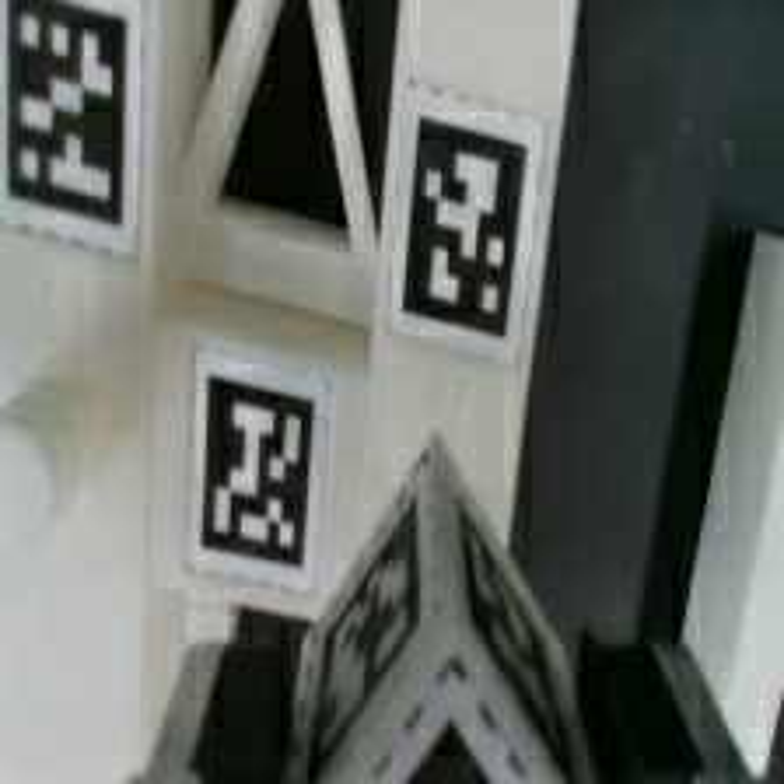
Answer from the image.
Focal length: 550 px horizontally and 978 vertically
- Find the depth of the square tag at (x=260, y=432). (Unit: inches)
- 4.1 in
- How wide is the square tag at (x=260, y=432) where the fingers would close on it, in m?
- 0.025 m
